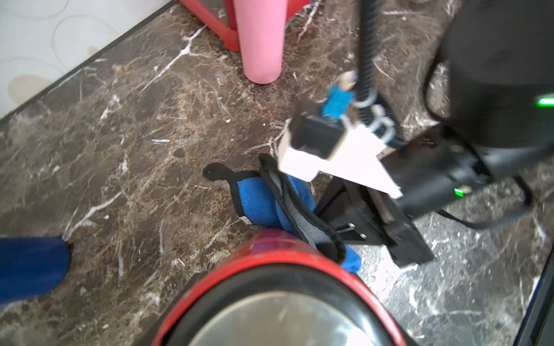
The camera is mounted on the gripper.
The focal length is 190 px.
How far does the spot at (x=61, y=200) lie from the point of view of this shot? Measure in millimeters. No need to be exact.
Roughly 265 mm.
Depth-wise, how much farther is the spot at (x=86, y=182) than the spot at (x=406, y=209)? Measure in millimeters. No need to be exact.
Just about 122 mm.
So is the spot at (x=203, y=182) further from the camera than 650 mm, would you say? (yes/no)
No.
How far are the spot at (x=209, y=245) and the spot at (x=61, y=200) from each other? Measure in millimeters. No need to be exact.
I get 212 mm.
Measure how far the spot at (x=86, y=182) and the spot at (x=128, y=152) are from each other. Measure in millimeters. No need to be exact.
Straight line: 65 mm.
Compute the depth of the spot at (x=58, y=147) in camera coordinates. Measure in millimeters. No need to be exact.
285 mm or so.
The spot at (x=128, y=152) is less than 660 mm from camera, true? (yes/no)
Yes.
